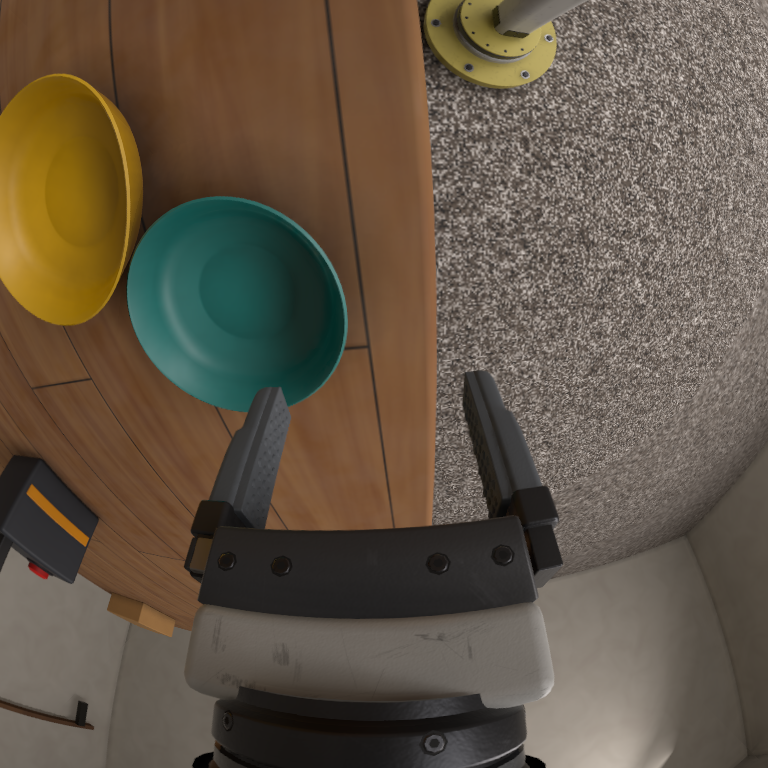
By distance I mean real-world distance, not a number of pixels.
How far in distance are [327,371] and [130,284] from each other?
134mm

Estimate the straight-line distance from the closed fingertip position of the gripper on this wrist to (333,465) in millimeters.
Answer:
212

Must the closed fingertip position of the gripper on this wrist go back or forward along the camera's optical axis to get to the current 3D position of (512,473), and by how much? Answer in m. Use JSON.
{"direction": "back", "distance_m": 0.045}

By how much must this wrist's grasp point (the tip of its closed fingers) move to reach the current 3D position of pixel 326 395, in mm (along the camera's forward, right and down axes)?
(137, -41, 5)

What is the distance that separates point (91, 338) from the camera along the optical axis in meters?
0.224

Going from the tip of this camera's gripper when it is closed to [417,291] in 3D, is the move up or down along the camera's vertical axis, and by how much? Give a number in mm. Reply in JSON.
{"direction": "up", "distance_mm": 64}

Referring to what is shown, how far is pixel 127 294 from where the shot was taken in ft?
0.522

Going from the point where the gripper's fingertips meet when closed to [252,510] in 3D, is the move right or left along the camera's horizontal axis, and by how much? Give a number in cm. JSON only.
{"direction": "left", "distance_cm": 3.4}

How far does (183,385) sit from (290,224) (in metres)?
0.135

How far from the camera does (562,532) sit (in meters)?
2.229

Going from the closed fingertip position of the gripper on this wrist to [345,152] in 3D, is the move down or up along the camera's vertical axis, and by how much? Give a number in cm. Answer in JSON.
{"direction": "up", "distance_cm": 13.2}

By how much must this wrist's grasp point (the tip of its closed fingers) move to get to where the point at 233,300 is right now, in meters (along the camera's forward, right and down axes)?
(0.076, -0.095, -0.059)

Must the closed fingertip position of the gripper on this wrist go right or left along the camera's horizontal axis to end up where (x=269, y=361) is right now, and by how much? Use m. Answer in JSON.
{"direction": "left", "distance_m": 0.076}

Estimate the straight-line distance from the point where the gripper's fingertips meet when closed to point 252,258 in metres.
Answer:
0.126

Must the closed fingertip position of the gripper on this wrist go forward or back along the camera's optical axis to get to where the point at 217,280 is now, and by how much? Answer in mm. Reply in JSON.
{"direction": "forward", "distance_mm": 66}

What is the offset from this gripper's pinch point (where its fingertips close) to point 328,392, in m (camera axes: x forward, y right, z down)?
(0.135, -0.039, 0.002)

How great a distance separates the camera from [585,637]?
2415 millimetres

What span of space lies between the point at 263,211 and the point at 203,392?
13.1 cm

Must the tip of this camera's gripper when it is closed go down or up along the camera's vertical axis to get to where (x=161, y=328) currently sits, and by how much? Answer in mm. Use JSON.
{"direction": "up", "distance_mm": 42}

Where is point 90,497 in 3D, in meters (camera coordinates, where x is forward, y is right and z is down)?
(0.407, -0.499, 0.193)
